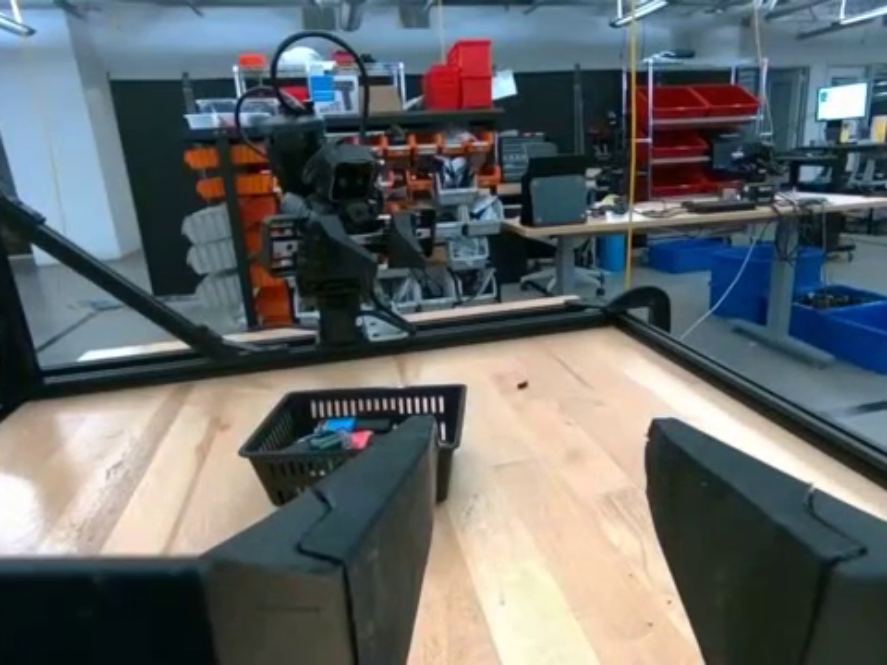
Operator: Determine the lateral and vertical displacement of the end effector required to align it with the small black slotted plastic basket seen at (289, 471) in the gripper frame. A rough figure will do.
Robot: The alignment correction needed for the small black slotted plastic basket seen at (289, 471) in the gripper's own frame is 146 mm to the left and 183 mm down.
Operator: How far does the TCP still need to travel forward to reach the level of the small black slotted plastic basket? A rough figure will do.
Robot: Along where the gripper points, the separation between its tips and the small black slotted plastic basket is 266 mm.
